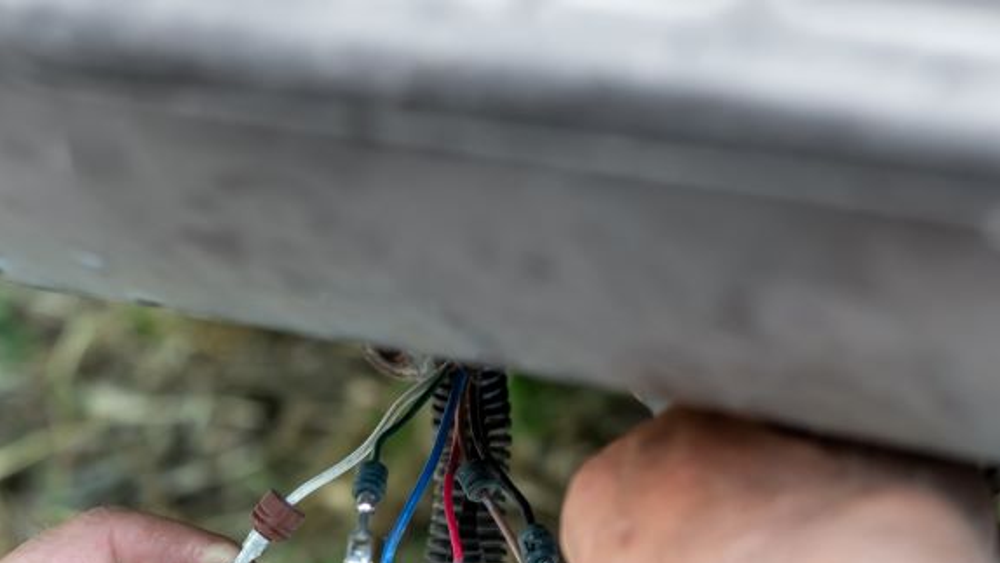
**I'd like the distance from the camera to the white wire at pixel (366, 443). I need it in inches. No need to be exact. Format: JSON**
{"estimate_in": 28}

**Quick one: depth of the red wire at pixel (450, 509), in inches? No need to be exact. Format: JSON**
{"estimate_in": 28}

